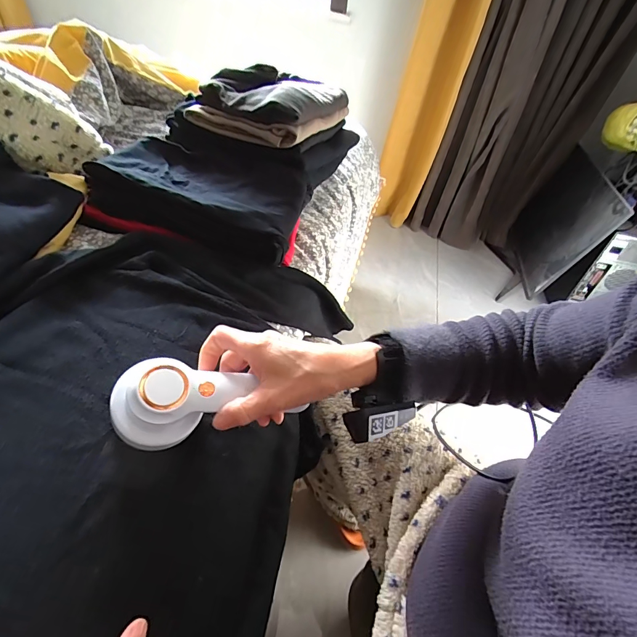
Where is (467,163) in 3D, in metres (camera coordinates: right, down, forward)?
(0.605, -0.628, 1.504)

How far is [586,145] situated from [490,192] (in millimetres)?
338

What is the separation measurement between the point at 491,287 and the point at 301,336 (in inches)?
47.19

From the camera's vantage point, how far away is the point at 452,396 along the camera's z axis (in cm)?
36.4

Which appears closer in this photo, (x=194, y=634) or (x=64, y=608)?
(x=64, y=608)

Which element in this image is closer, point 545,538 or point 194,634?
point 545,538

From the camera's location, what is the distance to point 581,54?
1285mm

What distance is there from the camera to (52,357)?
371 mm

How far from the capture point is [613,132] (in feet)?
3.573

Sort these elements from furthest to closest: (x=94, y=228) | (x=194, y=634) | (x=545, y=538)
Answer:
(x=94, y=228) > (x=194, y=634) > (x=545, y=538)

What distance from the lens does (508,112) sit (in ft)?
4.168

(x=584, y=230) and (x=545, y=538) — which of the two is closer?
(x=545, y=538)

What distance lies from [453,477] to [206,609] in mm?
304

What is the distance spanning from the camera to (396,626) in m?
0.377

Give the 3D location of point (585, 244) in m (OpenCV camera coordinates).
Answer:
(0.781, -0.217, 1.086)

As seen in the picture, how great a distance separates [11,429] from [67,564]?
12.6 centimetres

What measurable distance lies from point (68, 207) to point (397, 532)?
58.4 cm

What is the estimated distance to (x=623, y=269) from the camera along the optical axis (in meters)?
1.168

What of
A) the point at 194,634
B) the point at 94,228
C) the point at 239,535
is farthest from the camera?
the point at 94,228

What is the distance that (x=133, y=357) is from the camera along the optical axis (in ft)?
1.257

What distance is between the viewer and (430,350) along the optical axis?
0.338 m

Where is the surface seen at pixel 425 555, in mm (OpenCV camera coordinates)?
(110, 245, 383)

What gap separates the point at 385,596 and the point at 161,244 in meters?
0.508
